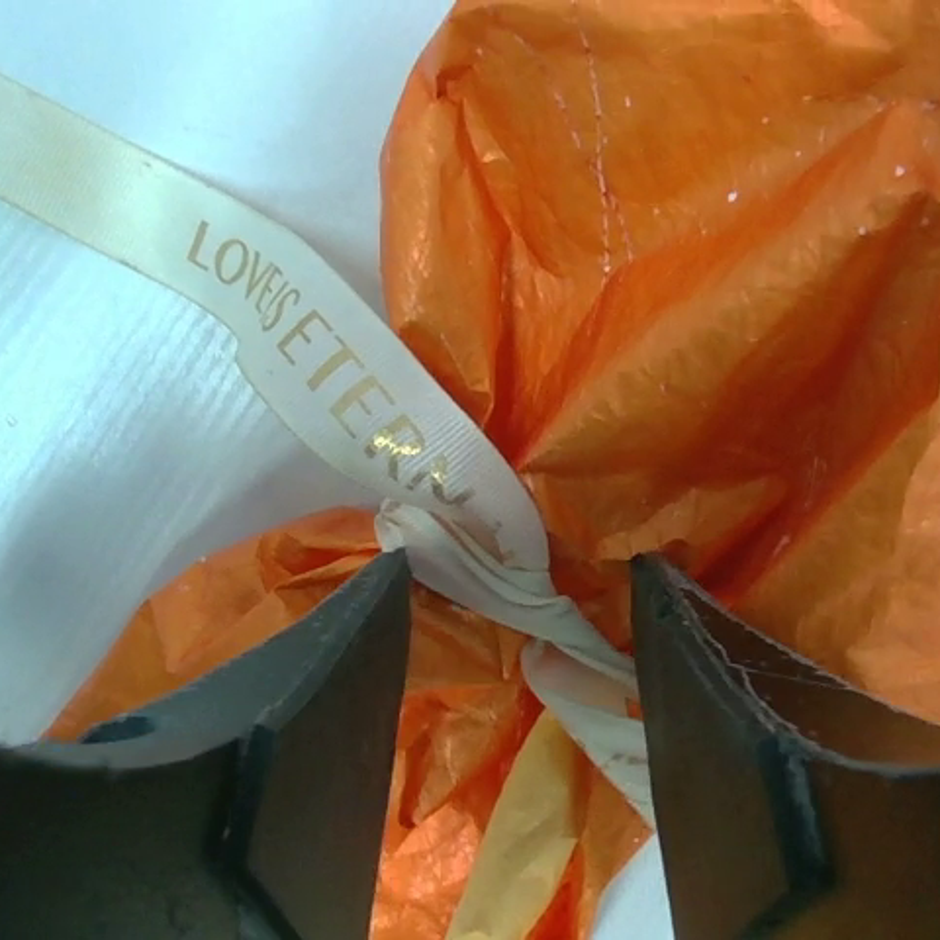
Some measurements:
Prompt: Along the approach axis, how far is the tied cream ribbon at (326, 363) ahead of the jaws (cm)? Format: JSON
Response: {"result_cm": 2}

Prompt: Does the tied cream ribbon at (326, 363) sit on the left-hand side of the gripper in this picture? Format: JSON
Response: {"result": true}

